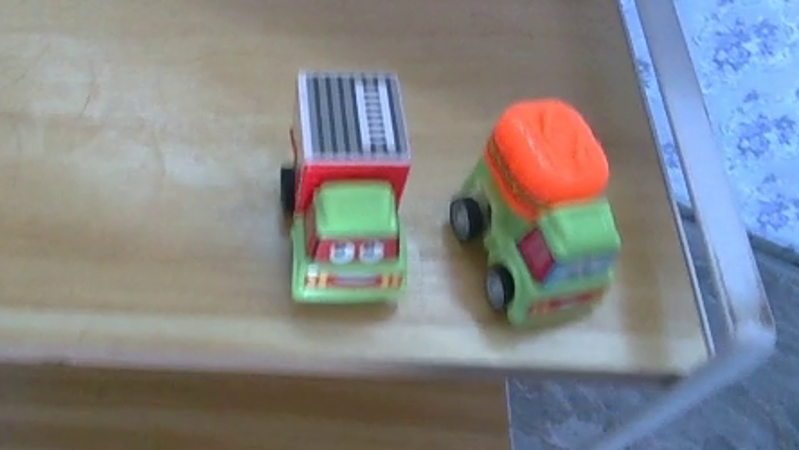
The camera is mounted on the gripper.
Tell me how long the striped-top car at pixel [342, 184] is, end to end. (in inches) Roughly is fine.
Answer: 2in.
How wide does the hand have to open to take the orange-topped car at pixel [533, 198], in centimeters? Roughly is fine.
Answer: 4cm.
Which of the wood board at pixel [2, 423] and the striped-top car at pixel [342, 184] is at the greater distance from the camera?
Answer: The wood board.
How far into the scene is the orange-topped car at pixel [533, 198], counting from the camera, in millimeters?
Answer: 171mm.
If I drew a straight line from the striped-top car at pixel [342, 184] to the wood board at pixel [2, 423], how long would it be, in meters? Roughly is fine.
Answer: 0.25m.
